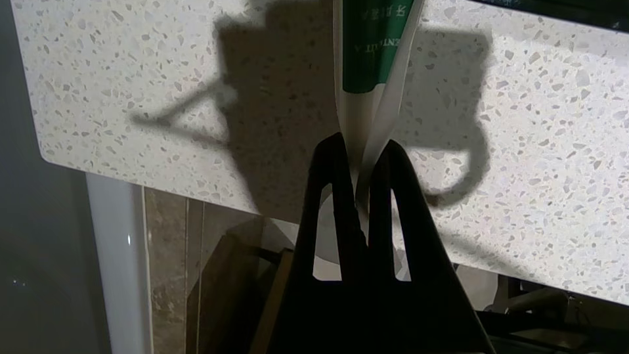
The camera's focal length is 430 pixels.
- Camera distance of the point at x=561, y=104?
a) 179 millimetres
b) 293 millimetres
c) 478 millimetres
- a) 179 millimetres
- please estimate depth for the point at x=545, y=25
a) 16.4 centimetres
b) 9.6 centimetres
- a) 16.4 centimetres
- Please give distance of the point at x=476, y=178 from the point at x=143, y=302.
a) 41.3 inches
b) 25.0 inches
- b) 25.0 inches
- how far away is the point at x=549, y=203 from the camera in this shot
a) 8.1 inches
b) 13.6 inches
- a) 8.1 inches
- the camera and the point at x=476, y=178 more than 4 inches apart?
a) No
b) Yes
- b) Yes
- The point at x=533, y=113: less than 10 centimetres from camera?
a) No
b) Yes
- a) No
